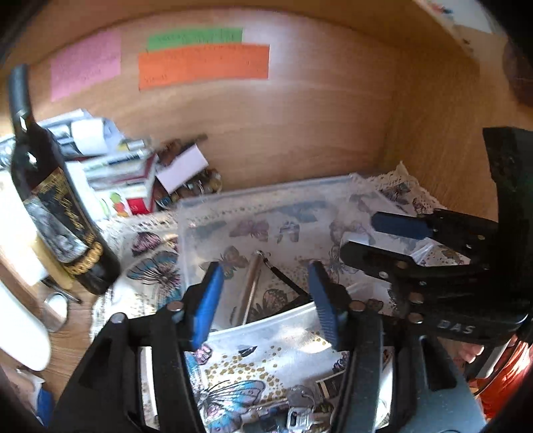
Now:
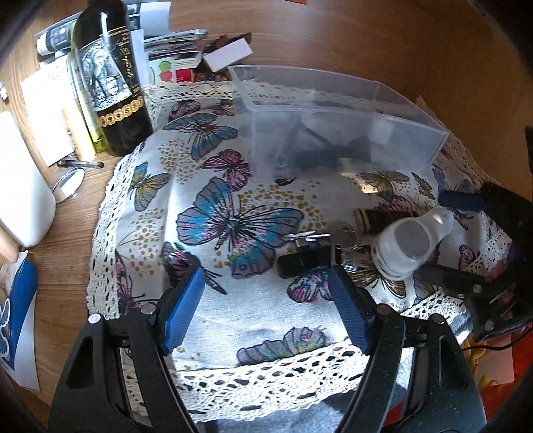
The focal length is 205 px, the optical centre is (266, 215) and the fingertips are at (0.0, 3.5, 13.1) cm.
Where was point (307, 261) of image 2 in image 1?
[266, 426]
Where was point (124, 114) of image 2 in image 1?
[86, 266]
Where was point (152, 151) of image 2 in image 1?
[121, 303]
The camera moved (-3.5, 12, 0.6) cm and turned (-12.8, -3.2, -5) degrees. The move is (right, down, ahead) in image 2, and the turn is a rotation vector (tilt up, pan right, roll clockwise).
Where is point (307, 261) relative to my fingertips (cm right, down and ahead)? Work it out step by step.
In image 1: (266, 426)
Lens distortion: too large to triangulate
Depth by eye ≈ 13.7 cm
Right of the camera = (x - centre x) × depth / focal length = (307 - 266) × 13.7 / 205 = 2.7 cm
Down from the camera = (y - centre y) × depth / focal length = (261 - 215) × 13.7 / 205 = 3.1 cm
Offset = (right, down, depth) - fingertips = (2.7, 3.1, 13.7) - (0.0, 3.5, 13.1) = (2.7, -0.4, 0.6) cm
Is that point where the fingertips would close? maybe
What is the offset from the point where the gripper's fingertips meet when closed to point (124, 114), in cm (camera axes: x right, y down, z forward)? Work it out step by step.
In image 1: (86, 266)
Lens distortion: too large to triangulate
Depth by eye ≈ 17.4 cm
Right of the camera ≈ -16.5 cm
Down from the camera ≈ -11.7 cm
Offset = (right, down, depth) - fingertips = (-16.5, -11.7, 17.4) - (0.0, 3.5, 13.1) = (-16.5, -15.2, 4.3) cm
Is that point where the fingertips would close? no
